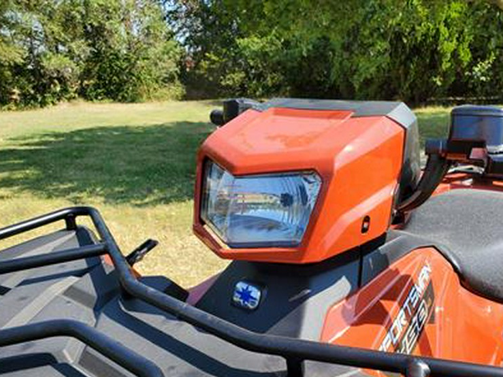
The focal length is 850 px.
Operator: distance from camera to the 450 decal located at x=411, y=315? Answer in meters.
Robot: Its depth is about 1.267 meters.
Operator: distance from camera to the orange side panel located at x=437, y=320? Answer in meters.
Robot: Its depth is about 1.317 meters.
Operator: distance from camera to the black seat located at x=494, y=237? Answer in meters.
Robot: Its depth is about 1.573 meters.
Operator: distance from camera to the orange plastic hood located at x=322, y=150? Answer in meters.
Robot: Its depth is about 1.163 meters.
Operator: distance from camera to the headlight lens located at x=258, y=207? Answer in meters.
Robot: Its depth is about 1.209 meters.
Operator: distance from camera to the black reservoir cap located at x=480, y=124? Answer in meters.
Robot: Its depth is about 1.210 meters.
